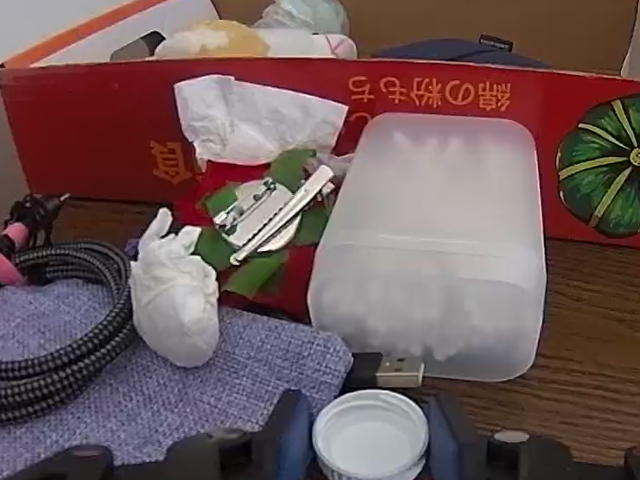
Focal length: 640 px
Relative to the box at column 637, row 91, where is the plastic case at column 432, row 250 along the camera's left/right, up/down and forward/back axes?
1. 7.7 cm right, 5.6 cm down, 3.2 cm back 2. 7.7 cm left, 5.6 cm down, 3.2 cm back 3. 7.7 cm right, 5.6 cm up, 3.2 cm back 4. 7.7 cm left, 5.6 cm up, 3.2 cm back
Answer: 2.
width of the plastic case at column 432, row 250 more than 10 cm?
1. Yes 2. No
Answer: 2.
